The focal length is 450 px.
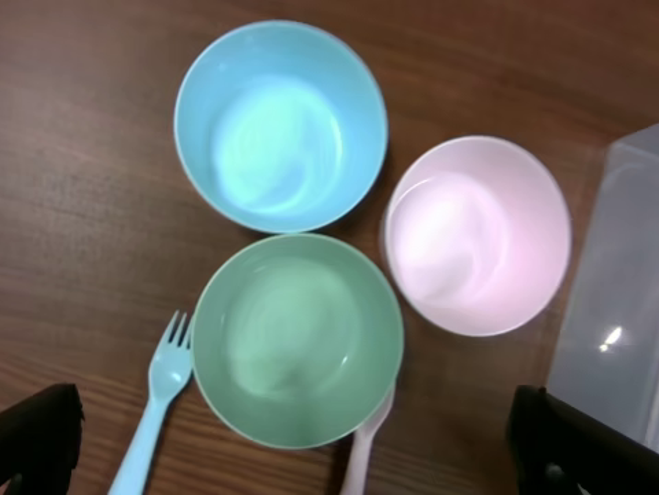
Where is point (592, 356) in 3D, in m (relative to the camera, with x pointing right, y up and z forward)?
(0.172, -0.072, 0.304)

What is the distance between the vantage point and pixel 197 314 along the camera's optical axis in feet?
0.777

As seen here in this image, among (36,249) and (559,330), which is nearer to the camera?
(36,249)

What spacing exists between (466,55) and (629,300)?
0.195 metres

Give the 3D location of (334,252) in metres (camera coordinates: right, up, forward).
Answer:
(0.002, -0.003, 0.263)

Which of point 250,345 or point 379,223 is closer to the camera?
point 250,345

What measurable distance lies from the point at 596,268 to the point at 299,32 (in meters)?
0.261

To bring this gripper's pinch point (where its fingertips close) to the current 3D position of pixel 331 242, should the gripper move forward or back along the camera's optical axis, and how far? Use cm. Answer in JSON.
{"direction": "forward", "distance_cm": 15.7}

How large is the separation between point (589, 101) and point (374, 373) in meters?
0.261

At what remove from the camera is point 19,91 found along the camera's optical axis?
25.9cm

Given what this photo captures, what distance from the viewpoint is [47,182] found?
0.261 metres

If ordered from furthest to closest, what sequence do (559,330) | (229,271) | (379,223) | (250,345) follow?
(559,330) > (379,223) > (250,345) > (229,271)

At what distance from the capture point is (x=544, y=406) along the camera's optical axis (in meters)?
0.086

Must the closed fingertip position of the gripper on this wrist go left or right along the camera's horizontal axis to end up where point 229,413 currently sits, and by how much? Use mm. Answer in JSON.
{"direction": "left", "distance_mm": 48}

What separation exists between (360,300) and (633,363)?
162mm

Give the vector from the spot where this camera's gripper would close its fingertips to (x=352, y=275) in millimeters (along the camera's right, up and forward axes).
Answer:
(21, 17, 182)

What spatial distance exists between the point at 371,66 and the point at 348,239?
121mm

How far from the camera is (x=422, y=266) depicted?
311mm

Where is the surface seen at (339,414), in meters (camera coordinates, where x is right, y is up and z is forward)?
(0.005, -0.099, 0.264)

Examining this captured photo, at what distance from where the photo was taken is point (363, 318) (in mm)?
291

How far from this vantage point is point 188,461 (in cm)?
27.4

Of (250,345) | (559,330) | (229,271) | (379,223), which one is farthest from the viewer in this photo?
(559,330)

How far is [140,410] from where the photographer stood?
0.269 metres

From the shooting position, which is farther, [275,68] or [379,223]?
[379,223]

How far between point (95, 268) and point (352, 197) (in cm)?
16.4

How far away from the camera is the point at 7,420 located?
0.071m

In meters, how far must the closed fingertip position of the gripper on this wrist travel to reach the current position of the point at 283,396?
0.202
